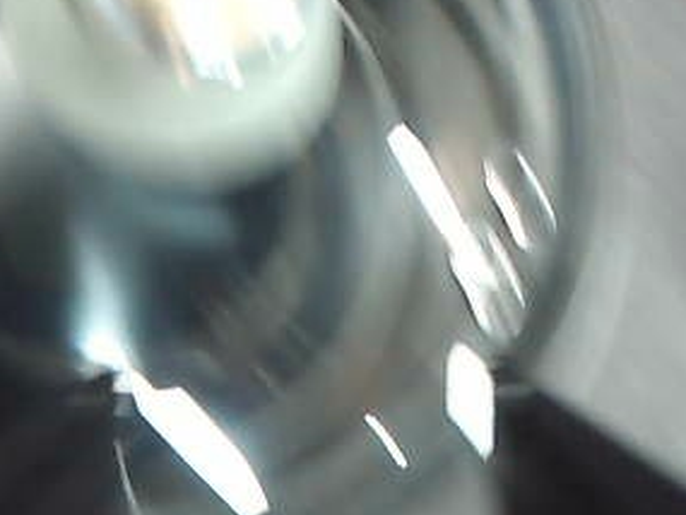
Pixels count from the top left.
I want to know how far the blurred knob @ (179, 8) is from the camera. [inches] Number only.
7.8
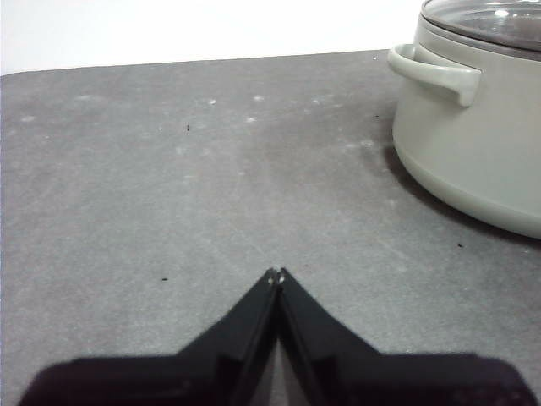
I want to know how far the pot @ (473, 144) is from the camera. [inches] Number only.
10.6
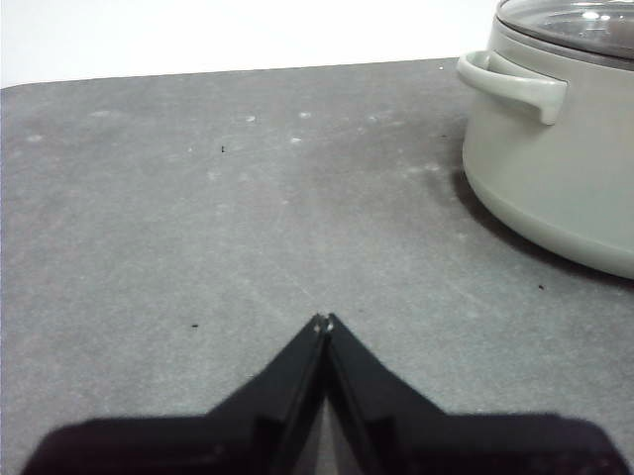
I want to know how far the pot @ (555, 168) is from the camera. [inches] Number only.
10.7
